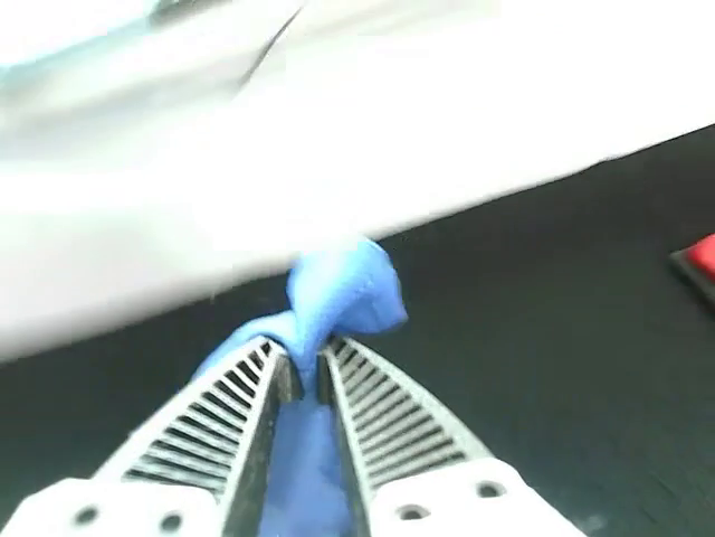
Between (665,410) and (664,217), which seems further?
(664,217)

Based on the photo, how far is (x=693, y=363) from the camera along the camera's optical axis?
461 millimetres

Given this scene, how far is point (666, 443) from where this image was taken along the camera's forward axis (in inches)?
16.38

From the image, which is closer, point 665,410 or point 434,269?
point 665,410

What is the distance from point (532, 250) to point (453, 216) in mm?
172

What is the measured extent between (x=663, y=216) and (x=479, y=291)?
0.785 ft

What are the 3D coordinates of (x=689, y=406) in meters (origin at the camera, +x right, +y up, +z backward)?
(0.284, -0.112, -0.431)

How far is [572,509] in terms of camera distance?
40.5cm

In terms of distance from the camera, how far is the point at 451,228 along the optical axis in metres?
0.786

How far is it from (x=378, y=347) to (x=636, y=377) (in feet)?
0.958

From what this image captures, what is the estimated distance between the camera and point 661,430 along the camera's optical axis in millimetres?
426

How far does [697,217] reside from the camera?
60.0cm

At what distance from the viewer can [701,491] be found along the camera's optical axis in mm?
377

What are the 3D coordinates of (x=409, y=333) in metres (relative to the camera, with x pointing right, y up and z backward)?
(0.067, -0.075, -0.639)

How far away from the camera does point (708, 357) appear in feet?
1.503

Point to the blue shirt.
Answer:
(341,292)

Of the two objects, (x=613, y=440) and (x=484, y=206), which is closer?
(x=613, y=440)

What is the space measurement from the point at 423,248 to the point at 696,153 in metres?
0.391
